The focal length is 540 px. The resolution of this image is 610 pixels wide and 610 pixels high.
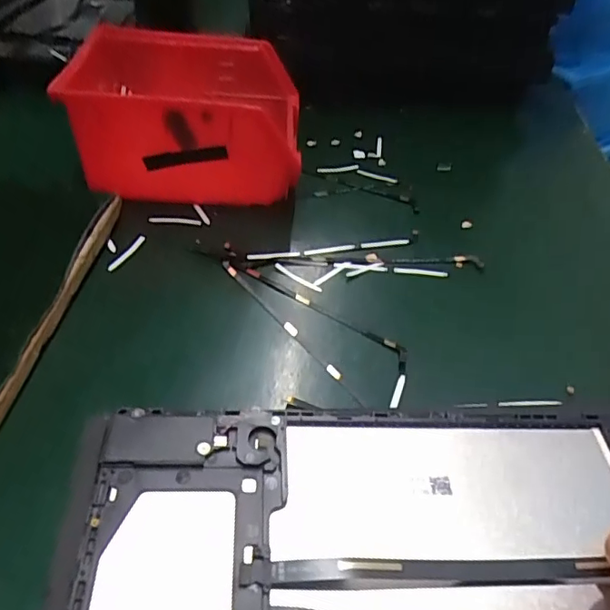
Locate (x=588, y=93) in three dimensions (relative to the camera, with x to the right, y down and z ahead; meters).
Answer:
(0.378, -0.281, 0.723)

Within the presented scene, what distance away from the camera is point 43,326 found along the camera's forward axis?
0.26 meters

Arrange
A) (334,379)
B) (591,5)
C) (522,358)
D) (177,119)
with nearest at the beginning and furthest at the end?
(334,379)
(177,119)
(522,358)
(591,5)

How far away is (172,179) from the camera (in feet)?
1.12

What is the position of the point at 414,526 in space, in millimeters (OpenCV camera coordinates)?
(38, 77, 189)

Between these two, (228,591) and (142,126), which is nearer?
(228,591)

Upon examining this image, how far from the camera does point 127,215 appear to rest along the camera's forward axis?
34.3 centimetres

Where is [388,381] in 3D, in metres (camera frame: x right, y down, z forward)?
(0.040, 0.037, 0.263)

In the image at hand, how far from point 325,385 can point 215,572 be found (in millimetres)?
106

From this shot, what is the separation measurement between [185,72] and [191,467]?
30.0 cm

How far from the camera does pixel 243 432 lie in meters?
0.20

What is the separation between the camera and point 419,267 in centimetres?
32.5

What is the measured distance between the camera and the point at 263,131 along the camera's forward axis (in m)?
0.31

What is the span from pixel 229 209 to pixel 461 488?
0.23 metres

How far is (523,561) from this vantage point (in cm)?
18.3

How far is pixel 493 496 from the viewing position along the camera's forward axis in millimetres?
201

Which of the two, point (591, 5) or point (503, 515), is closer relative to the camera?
point (503, 515)

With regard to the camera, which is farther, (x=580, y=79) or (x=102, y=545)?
(x=580, y=79)

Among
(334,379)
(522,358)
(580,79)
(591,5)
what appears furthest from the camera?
(580,79)

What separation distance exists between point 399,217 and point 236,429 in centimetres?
21.9

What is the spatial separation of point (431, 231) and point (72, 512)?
0.28 meters

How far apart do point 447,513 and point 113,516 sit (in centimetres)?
11.5

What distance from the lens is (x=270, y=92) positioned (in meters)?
0.41
